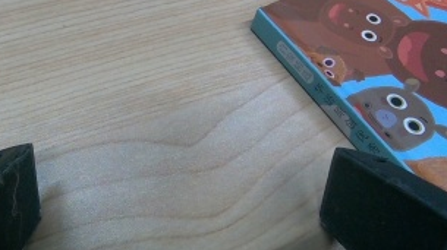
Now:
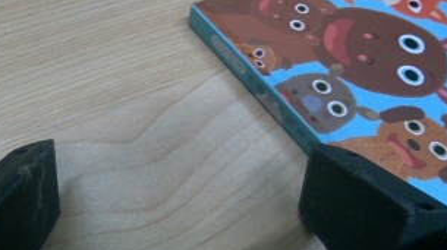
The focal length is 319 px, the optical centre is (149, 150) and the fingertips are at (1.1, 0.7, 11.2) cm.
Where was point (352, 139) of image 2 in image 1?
[431, 159]
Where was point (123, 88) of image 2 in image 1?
[184, 89]
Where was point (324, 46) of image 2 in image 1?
[398, 59]
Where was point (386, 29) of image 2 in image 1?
out of view
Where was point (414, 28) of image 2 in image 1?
out of view
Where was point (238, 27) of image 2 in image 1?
[306, 34]
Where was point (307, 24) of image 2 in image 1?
[379, 35]
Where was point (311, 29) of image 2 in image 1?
[384, 41]
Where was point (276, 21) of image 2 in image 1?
[346, 30]
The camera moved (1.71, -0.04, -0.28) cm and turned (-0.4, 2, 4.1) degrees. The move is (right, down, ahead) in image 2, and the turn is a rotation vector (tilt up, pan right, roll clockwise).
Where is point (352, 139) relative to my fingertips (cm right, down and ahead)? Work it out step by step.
In image 1: (431, 159)
Lens distortion: small
Without the rotation = (431, 159) rotated by (0.4, -2, -4.1) degrees = (412, 137)
Shift in x = 412 - 352 = 60 px
Pixels from centre = 412 - 149 = 263 px
Depth = (focal length · move right - pixels from centre · move ahead) / shift = (319 · 1.71 - 263 · (-0.28)) / 60 = (545.49 - (-73.64)) / 60 = 619.13 / 60 = 10.3 cm
Right of the camera = (x - centre x) · depth / focal length = (352 - 149) · 10.3 / 319 = 6.6 cm
Down from the camera = (y - centre y) · depth / focal length = (139 - 150) · 10.3 / 319 = -0.4 cm
Offset = (right, down, depth) - fingertips = (6.6, -0.4, 10.3) - (1.1, 0.7, 11.2) = (5.5, -1.1, -0.9) cm
Would the fingertips close on that exact spot? no
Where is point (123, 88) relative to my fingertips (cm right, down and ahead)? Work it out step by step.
In image 1: (184, 89)
Lens distortion: small
Without the rotation = (184, 89) rotated by (0.4, -2, -4.1) degrees = (168, 85)
Shift in x = 168 - 123 = 45 px
Pixels from centre = 168 - 149 = 19 px
Depth = (focal length · move right - pixels from centre · move ahead) / shift = (319 · 1.71 - 19 · (-0.28)) / 45 = (545.49 - (-5.32)) / 45 = 550.81 / 45 = 12.2 cm
Right of the camera = (x - centre x) · depth / focal length = (123 - 149) · 12.2 / 319 = -1.0 cm
Down from the camera = (y - centre y) · depth / focal length = (88 - 150) · 12.2 / 319 = -2.4 cm
Offset = (right, down, depth) - fingertips = (-1.0, -2.4, 12.2) - (1.1, 0.7, 11.2) = (-2.1, -3.1, 1.0) cm
Would the fingertips close on that exact spot? no
